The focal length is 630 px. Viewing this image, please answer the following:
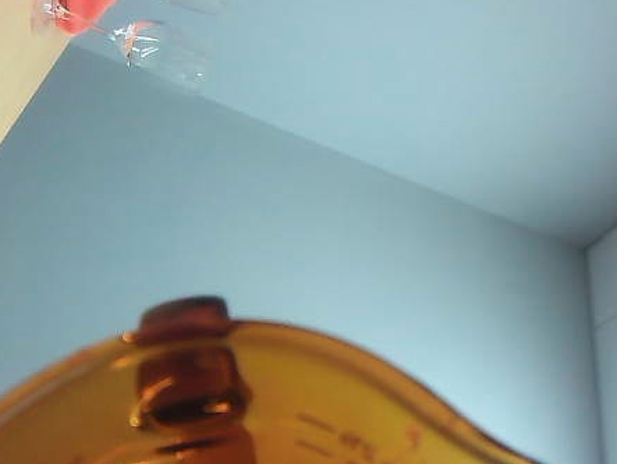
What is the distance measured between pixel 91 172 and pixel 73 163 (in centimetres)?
6.5

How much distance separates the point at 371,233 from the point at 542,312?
2.605 feet

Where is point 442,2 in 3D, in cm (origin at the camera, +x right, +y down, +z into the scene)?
(44.4, -76.1, 213.9)

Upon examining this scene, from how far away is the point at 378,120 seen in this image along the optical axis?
2546 millimetres

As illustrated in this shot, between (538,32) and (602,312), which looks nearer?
(538,32)

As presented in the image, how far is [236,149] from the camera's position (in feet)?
8.197

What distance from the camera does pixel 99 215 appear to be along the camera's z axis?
6.892 feet

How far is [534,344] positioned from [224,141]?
4.782 ft

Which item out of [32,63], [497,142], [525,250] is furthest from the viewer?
[525,250]

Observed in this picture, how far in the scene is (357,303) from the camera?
7.496ft

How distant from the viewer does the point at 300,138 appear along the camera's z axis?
2.662m

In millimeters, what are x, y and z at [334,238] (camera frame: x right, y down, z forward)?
(101, 27, 2419)

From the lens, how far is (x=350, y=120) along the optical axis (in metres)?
2.568

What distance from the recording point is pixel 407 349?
88.42 inches

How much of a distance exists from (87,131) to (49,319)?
76.6 centimetres

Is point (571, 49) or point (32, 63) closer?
point (32, 63)

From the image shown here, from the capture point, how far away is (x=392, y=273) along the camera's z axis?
2.423 metres

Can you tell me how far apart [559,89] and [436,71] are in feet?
1.460

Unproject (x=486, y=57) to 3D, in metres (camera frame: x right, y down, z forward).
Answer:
(0.630, -0.614, 2.269)

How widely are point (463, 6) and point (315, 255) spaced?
987 millimetres

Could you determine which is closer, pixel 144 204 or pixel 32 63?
pixel 32 63

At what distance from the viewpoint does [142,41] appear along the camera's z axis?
80.2 centimetres

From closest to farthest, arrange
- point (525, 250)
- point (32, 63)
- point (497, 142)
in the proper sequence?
point (32, 63)
point (497, 142)
point (525, 250)
